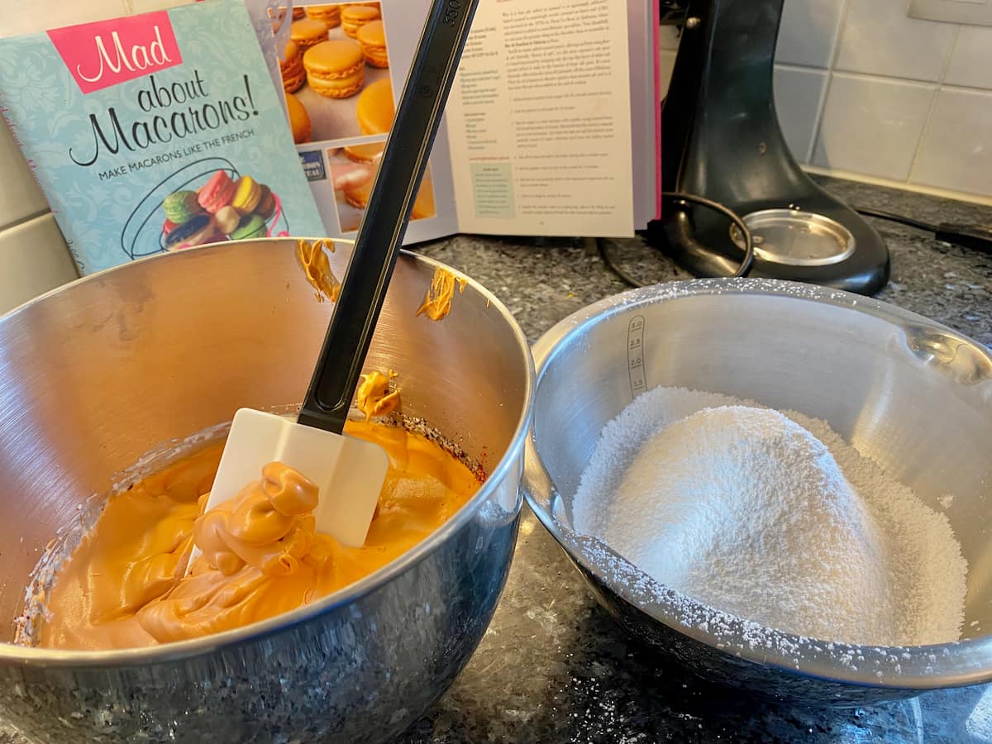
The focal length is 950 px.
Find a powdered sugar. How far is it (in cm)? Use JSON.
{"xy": [770, 522], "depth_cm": 37.1}
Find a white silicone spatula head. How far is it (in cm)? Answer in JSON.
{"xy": [312, 460], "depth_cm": 36.2}
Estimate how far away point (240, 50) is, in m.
0.514
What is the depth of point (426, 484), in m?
0.414
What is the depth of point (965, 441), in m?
0.403
